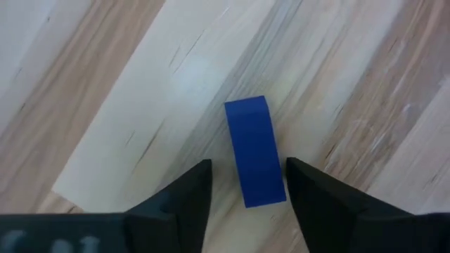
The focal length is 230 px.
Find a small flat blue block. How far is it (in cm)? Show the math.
Position in the image: (255, 151)
Opposite edges: (245, 99), (266, 204)
Size in the image = √((266 - 245)² + (204 - 99)²) = 107 px
True size ≈ 4.8 cm
Distance = focal length · true size / size in the image = 230 · 4.8 / 107 = 10.3 cm
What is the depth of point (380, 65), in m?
0.103
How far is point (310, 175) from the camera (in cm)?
8.4
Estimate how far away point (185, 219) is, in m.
0.064
